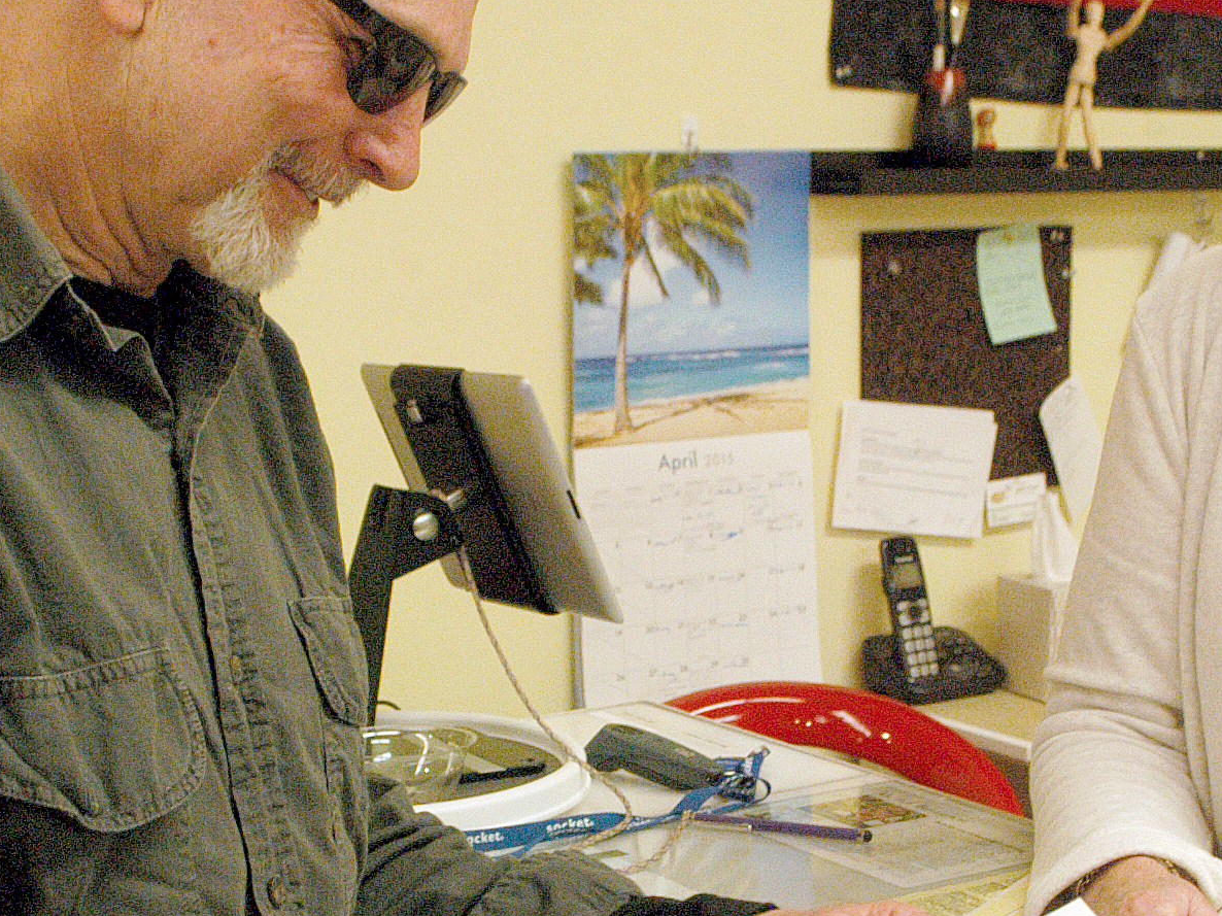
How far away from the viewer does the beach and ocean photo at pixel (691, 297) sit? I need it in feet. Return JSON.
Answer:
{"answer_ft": 7.2}
